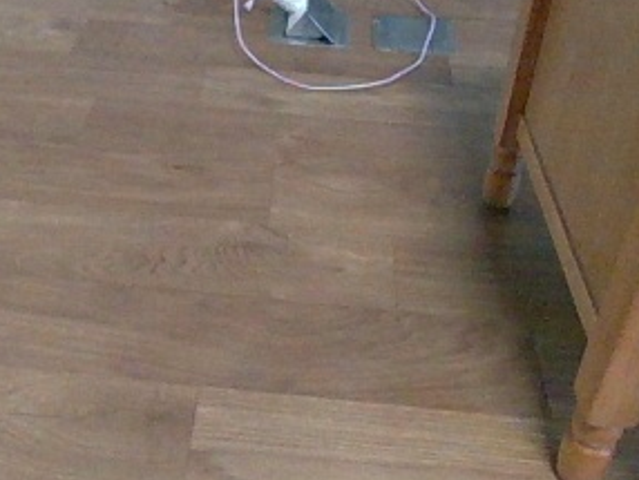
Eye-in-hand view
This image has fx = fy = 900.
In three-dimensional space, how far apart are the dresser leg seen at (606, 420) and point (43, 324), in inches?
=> 19.8
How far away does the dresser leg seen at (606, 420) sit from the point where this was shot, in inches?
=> 27.1
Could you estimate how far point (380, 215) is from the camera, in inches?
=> 40.3
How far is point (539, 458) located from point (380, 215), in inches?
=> 13.4
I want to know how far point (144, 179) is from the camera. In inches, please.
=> 40.9
